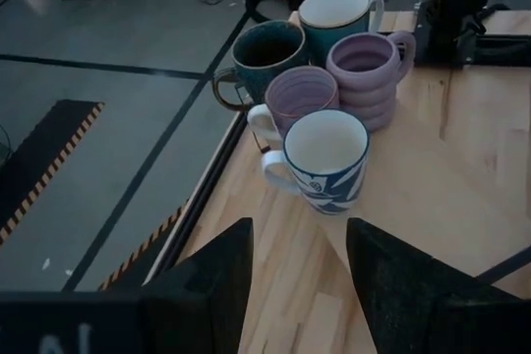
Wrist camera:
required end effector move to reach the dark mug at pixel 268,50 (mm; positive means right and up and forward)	[-23, 75, 404]
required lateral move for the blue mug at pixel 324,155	right
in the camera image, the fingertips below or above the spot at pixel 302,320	above
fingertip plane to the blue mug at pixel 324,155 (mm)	203
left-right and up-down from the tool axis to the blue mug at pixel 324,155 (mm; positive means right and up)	[35, -28]
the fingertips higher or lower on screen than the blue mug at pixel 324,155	lower
